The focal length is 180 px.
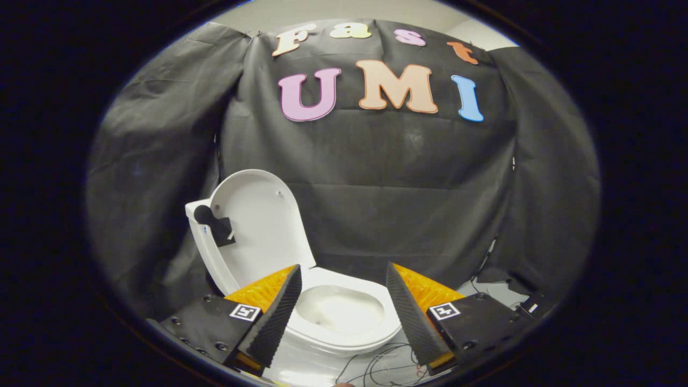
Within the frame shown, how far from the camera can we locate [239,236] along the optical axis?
419 mm

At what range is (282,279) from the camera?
116 mm

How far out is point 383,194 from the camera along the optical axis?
73.0 cm

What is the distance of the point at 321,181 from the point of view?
74.2 centimetres

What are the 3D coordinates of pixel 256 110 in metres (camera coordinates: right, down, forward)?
(-0.458, -0.512, 0.675)

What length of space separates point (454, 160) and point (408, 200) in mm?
298

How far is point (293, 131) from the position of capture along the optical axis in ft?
2.283

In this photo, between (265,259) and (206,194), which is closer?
(265,259)

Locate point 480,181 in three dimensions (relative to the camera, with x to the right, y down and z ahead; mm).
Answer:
(639, -104, 678)

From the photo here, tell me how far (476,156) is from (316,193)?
0.768 metres

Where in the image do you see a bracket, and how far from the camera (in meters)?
(212, 220), 0.340 meters

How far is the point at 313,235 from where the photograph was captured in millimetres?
796

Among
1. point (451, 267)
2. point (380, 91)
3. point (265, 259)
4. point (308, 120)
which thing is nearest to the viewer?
point (265, 259)

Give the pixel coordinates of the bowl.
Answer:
(338, 309)

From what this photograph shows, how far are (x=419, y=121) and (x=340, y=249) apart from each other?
0.739 m

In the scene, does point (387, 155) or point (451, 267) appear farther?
point (451, 267)

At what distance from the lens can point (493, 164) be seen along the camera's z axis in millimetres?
638

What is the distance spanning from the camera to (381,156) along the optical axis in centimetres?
69.0

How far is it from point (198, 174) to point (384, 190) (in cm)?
85.2
